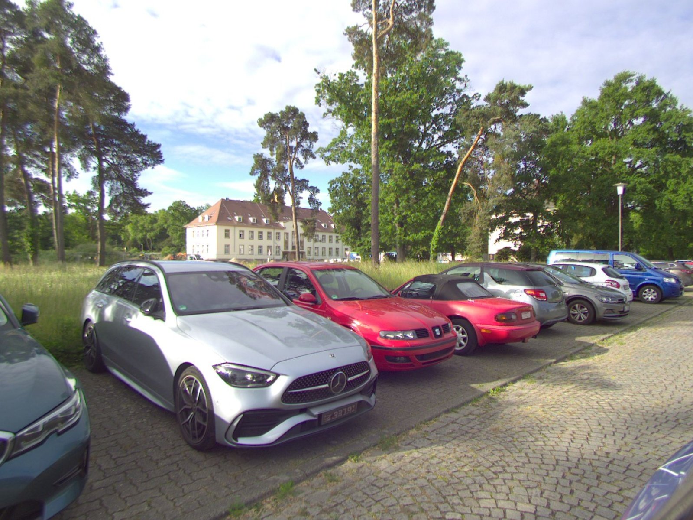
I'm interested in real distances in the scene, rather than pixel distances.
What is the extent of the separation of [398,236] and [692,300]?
32.4m

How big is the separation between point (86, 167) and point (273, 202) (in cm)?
2436

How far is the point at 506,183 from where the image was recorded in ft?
153

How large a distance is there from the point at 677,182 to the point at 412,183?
34.5 meters

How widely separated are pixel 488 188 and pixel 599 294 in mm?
37871

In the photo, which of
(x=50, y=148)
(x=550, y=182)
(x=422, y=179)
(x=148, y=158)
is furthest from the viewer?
(x=422, y=179)

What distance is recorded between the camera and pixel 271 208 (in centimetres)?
5796

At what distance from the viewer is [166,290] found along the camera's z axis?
425 centimetres

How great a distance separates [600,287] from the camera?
10.8 meters

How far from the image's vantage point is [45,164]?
144ft

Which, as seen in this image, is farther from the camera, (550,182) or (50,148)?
(550,182)

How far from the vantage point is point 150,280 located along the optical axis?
4842 mm

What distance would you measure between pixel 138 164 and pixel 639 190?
59409mm

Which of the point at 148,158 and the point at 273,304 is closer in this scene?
the point at 273,304

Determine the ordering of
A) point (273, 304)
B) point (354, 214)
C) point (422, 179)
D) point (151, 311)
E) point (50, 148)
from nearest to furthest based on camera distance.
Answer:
point (151, 311)
point (273, 304)
point (50, 148)
point (422, 179)
point (354, 214)

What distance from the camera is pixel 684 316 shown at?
12.2m

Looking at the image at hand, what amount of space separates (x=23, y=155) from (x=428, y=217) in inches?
1617

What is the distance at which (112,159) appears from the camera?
4522 centimetres

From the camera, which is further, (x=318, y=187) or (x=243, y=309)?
(x=318, y=187)

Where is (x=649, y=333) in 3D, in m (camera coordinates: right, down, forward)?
(6.46, 1.51, 9.51)

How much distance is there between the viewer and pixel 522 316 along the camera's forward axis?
7137 millimetres

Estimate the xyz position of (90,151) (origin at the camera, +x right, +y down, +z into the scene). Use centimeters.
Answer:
(-2382, -965, 3883)

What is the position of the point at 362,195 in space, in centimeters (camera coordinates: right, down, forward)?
(270, -1081, 7467)
